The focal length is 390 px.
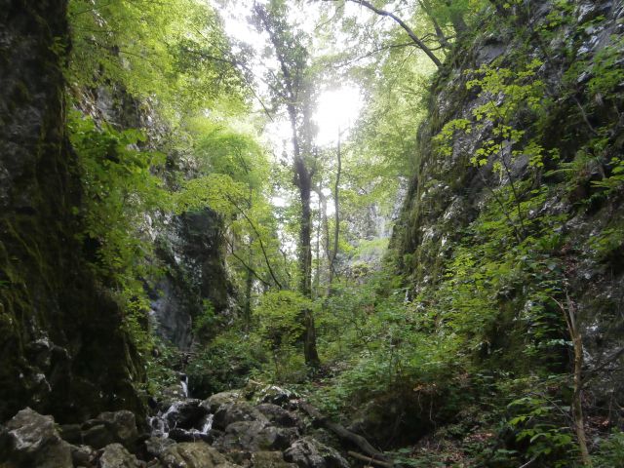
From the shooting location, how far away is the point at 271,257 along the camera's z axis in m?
16.6

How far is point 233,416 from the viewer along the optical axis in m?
6.75

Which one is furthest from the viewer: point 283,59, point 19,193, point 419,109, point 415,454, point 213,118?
point 213,118

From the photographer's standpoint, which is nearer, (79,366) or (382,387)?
(79,366)

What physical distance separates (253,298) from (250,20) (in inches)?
460

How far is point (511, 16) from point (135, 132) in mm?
7380

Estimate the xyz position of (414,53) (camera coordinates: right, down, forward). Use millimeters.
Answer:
(4184, -7356, 15961)

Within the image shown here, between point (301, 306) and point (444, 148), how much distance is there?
520 centimetres

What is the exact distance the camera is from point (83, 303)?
4.90m

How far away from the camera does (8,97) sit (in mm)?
4199

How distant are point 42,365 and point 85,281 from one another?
4.15 feet

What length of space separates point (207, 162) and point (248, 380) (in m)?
11.4

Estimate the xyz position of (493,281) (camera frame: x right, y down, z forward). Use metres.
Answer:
(2.58, 0.67, 5.56)

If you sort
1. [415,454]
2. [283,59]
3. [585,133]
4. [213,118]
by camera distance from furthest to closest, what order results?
1. [213,118]
2. [283,59]
3. [585,133]
4. [415,454]

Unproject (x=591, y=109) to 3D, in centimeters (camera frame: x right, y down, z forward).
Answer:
(469, -209, 659)

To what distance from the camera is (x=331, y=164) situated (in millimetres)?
17031

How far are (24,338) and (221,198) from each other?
30.2 feet

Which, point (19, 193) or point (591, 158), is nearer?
point (19, 193)

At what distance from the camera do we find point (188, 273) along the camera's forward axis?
16.2 meters

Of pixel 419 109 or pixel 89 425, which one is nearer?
pixel 89 425

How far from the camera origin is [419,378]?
5902 millimetres

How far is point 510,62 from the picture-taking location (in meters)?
9.11

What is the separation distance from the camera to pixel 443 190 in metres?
10.9
